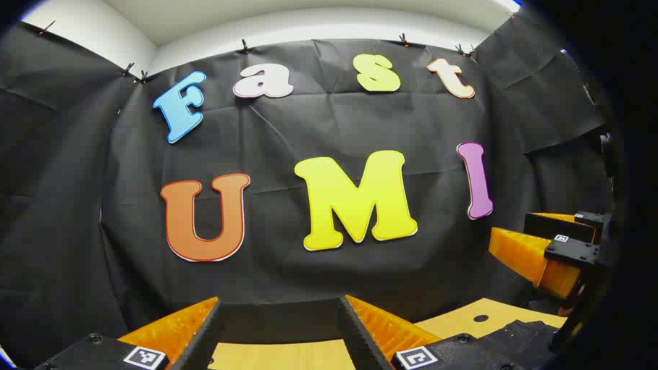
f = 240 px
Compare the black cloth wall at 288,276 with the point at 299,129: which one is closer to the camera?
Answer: The black cloth wall at 288,276.
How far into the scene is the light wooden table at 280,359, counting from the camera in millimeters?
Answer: 430 mm.
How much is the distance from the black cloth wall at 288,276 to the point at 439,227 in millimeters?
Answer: 484 mm.
